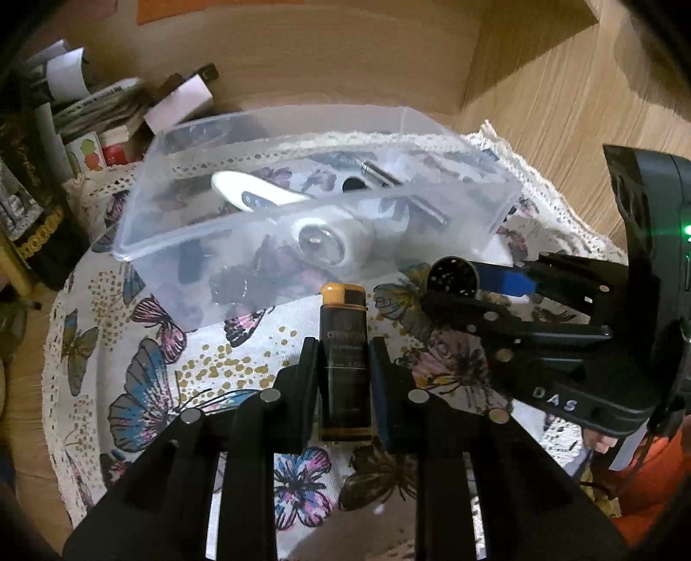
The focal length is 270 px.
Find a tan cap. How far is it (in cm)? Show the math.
Pixel: (334, 295)
Edges: (321, 293), (365, 295)
Size in the image = sqrt((365 - 321)**2 + (295 - 293)**2) = 44 px
Physical size ~ 2.2 cm
Distance = focal length * physical size / size in the image = 270 * 2.2 / 44 = 13.5 cm
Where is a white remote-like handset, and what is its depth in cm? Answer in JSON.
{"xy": [255, 194], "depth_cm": 17.9}
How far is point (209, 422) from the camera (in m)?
0.07
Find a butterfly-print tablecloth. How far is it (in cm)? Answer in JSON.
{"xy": [143, 380], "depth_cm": 11.1}
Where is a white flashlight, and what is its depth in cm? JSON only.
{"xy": [328, 241], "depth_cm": 13.0}
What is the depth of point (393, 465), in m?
0.11
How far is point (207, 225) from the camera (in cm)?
9.0
